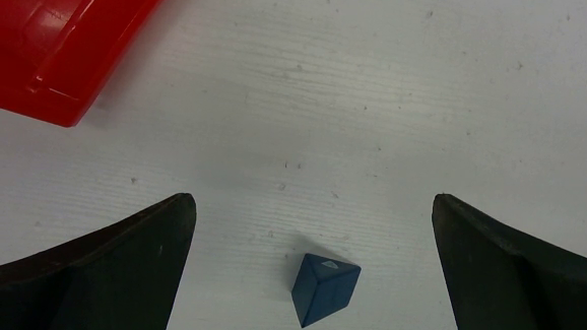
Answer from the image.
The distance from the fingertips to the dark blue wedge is 9.1 centimetres.
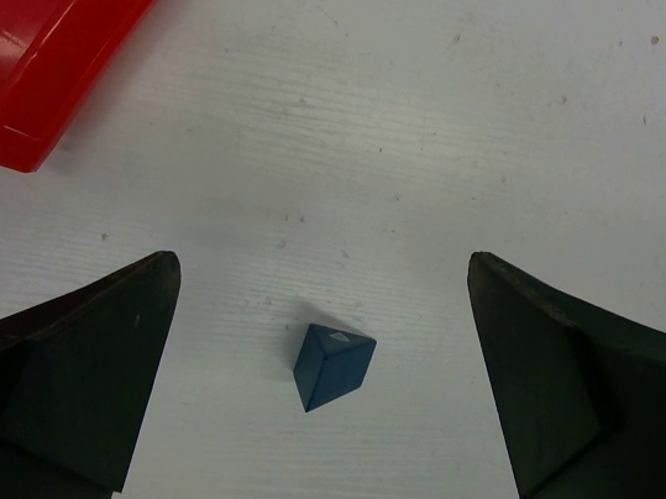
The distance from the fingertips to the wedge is 9.6 centimetres.
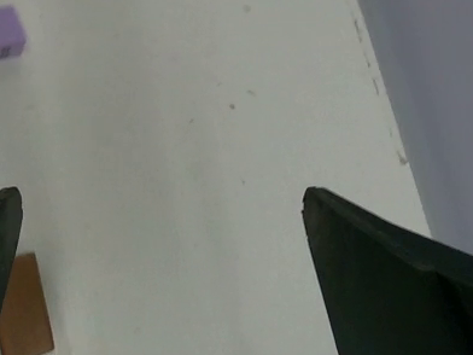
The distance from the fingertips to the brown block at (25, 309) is 18.7 centimetres.
